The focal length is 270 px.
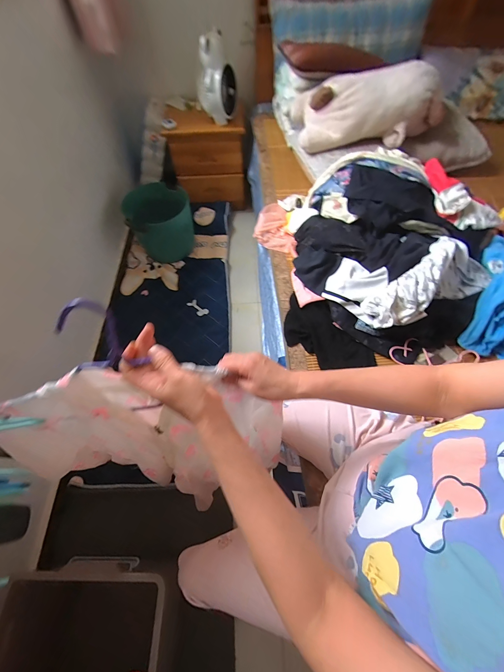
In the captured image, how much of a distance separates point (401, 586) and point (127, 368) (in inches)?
13.83

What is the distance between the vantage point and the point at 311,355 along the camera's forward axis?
0.701 m

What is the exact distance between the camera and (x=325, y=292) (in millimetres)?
717

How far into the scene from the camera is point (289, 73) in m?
0.995

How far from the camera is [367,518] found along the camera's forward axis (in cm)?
33.9

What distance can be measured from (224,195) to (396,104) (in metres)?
0.953

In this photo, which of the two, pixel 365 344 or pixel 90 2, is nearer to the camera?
pixel 365 344

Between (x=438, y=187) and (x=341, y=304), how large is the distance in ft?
1.514

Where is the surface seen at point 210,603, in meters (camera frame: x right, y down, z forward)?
(-0.079, 0.502, 0.502)

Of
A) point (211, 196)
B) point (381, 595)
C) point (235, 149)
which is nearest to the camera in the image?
point (381, 595)

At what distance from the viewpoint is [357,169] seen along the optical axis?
744 mm

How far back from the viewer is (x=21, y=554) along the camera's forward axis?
2.558 ft

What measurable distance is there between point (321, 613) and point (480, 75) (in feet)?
5.767

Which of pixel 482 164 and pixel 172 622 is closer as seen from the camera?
pixel 172 622

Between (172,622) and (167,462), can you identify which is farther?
(172,622)

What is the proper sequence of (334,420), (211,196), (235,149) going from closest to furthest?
(334,420), (235,149), (211,196)

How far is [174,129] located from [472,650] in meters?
1.656

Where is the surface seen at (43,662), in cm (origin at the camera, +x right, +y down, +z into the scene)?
(-50.4, 78.9, 64.7)

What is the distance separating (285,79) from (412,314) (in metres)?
1.058

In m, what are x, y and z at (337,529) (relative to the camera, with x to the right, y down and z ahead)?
(0.133, 0.302, 0.417)

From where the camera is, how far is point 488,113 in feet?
3.800

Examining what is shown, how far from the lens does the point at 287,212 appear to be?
3.080 feet

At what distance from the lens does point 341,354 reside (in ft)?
2.262
